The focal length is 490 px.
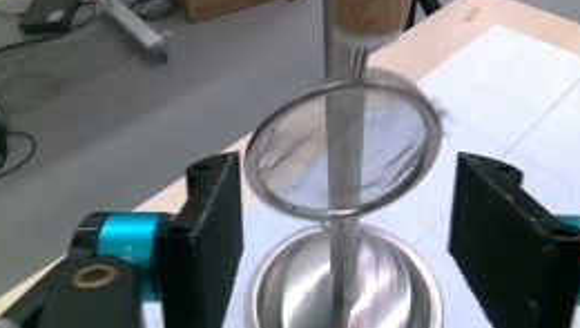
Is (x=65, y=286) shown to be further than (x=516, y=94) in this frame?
No

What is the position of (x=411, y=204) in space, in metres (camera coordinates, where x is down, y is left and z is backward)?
(0.036, -0.108, -0.427)

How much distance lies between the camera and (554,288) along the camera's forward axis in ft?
0.24

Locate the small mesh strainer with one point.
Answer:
(344,146)

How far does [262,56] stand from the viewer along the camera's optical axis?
5.467 feet

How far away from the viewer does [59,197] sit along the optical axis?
1285 mm

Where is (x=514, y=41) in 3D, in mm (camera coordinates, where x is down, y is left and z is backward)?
(-150, -274, -585)

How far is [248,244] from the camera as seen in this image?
0.41 meters

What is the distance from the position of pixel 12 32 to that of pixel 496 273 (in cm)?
214.0

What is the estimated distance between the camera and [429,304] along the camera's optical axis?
35.8cm

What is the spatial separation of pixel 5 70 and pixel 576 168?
5.870ft

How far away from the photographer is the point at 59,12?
1.84m

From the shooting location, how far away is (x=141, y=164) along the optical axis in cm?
135.2

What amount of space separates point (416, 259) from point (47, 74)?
1617 millimetres

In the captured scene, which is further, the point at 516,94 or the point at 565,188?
the point at 516,94

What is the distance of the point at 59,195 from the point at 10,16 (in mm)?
1050

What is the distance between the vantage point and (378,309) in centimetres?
35.3

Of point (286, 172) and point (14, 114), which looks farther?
point (14, 114)
